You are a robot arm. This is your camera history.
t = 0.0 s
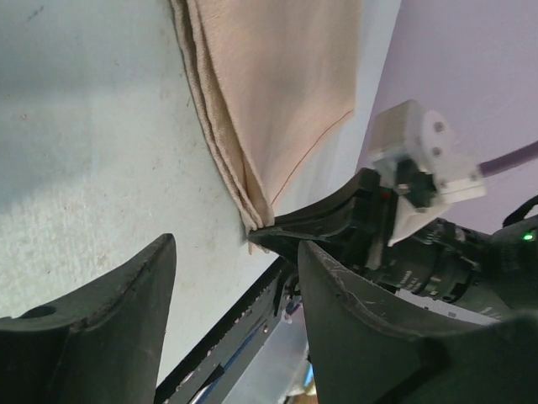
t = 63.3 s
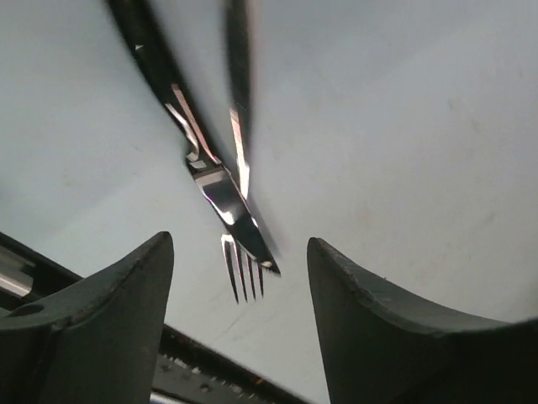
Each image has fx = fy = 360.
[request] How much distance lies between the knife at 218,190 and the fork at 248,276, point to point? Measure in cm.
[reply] 9.0
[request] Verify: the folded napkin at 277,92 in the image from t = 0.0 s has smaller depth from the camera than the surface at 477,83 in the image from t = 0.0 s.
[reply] yes
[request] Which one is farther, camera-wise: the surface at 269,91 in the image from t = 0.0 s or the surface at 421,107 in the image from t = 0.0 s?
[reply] surface at 269,91 in the image from t = 0.0 s
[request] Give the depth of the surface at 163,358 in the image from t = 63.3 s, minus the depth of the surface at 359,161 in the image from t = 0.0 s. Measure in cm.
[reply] -48.3
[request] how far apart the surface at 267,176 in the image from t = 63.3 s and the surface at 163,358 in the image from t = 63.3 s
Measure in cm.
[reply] 19.0
